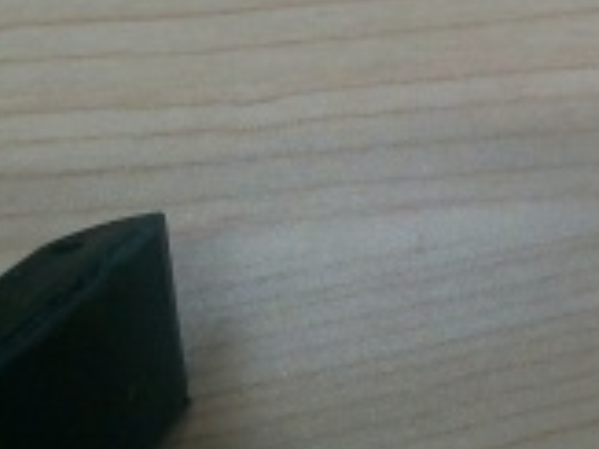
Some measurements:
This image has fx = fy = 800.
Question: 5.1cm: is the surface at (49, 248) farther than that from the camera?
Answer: yes

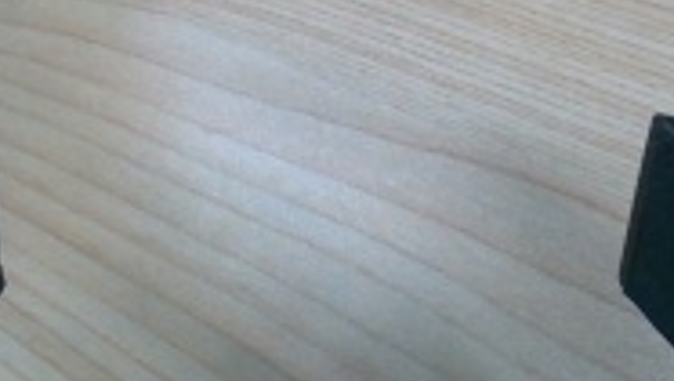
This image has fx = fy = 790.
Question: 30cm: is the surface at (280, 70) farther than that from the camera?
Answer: no

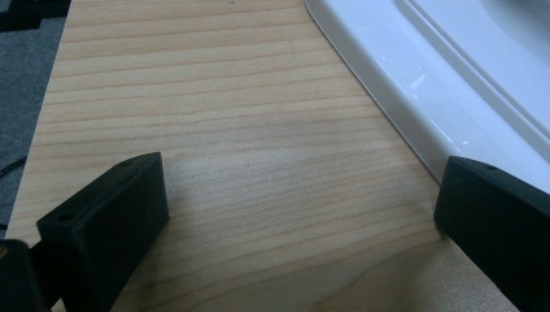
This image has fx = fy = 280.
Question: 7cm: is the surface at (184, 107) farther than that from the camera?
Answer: yes

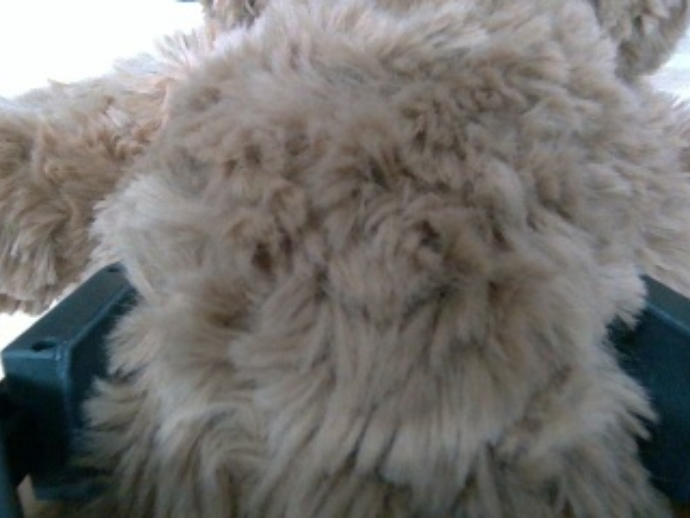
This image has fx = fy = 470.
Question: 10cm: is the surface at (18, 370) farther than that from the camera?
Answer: no

